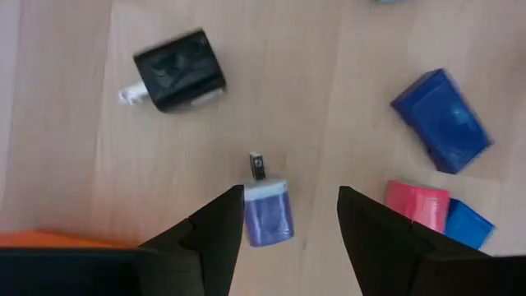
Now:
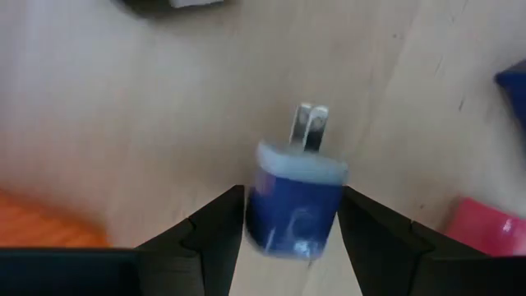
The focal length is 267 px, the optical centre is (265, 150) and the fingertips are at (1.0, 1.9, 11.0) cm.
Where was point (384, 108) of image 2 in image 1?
[327, 137]
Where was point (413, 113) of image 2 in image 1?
[346, 135]
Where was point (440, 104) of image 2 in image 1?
[361, 126]
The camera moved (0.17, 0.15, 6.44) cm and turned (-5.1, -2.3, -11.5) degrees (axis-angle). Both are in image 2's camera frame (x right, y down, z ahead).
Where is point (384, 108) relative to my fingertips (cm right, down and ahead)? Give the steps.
Match in image 1: (327, 137)
Lens distortion: small
With the camera's turn undone = (327, 137) rotated by (5.1, 2.3, 11.5) degrees = (343, 127)
Disparity in x = 343 - 384 = -41 px
Pixels from centre = 343 - 265 = 78 px
Depth = (focal length * move right - pixels from centre * move ahead) / disparity = (267 * 0.17 - 78 * 6.44) / (-41) = (45.39 - 502.32) / (-41) = -456.93 / (-41) = 11.1 cm
Right of the camera = (x - centre x) * depth / focal length = (384 - 265) * 11.1 / 267 = 4.9 cm
Down from the camera = (y - centre y) * depth / focal length = (108 - 150) * 11.1 / 267 = -1.7 cm
From the fingertips = (right, down, depth) - fingertips = (4.9, -1.7, 11.1) - (1.0, 1.9, 11.0) = (3.9, -3.6, 0.1) cm
Between the fingers? no
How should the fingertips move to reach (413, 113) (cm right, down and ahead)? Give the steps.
Match in image 1: (346, 135)
Lens distortion: small
With the camera's turn undone = (346, 135) rotated by (5.1, 2.3, 11.5) degrees = (362, 129)
Disparity in x = 362 - 413 = -51 px
Pixels from centre = 362 - 265 = 97 px
Depth = (focal length * move right - pixels from centre * move ahead) / disparity = (267 * 0.17 - 97 * 6.44) / (-51) = (45.39 - 624.68) / (-51) = -579.29 / (-51) = 11.4 cm
Right of the camera = (x - centre x) * depth / focal length = (413 - 265) * 11.4 / 267 = 6.3 cm
Down from the camera = (y - centre y) * depth / focal length = (113 - 150) * 11.4 / 267 = -1.6 cm
From the fingertips = (right, down, depth) - fingertips = (6.3, -1.6, 11.4) - (1.0, 1.9, 11.0) = (5.3, -3.5, 0.4) cm
Between the fingers? no
